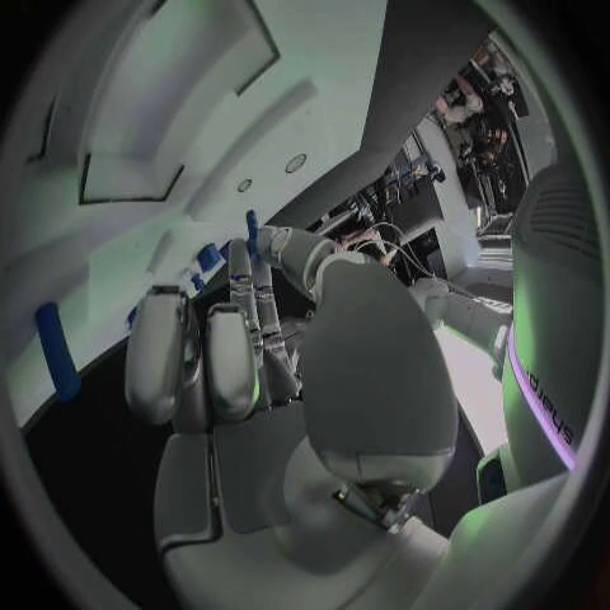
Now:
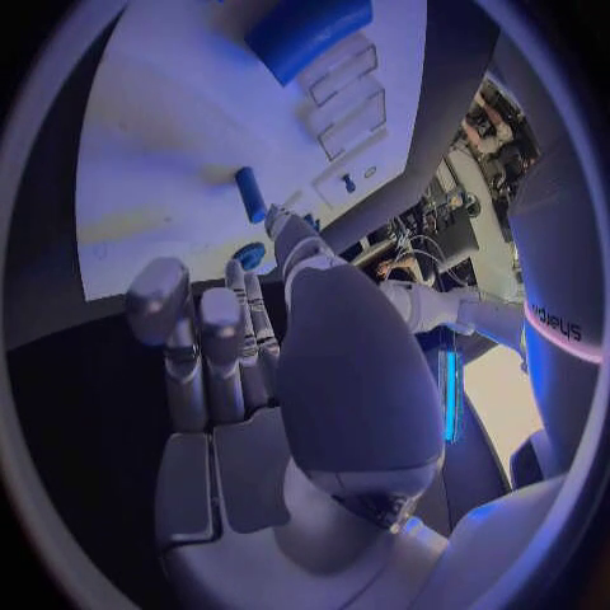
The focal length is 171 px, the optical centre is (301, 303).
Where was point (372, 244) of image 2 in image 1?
[333, 217]
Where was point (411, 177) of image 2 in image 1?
[371, 152]
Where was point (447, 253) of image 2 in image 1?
[411, 225]
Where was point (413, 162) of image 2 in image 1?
[372, 137]
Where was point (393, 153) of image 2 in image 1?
[337, 125]
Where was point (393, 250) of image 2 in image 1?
[354, 221]
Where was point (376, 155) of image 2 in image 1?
[302, 134]
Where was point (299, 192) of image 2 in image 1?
[169, 234]
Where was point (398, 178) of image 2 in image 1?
[351, 157]
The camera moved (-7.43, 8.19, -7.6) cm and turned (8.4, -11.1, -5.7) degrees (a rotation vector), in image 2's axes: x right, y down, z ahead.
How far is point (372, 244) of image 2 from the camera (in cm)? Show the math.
Same point in image 1: (333, 217)
Lens distortion: too large to triangulate
Estimated depth ≈ 158.4 cm
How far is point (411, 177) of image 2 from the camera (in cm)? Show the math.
Same point in image 1: (371, 152)
Lens distortion: too large to triangulate
Estimated depth ≈ 31.8 cm
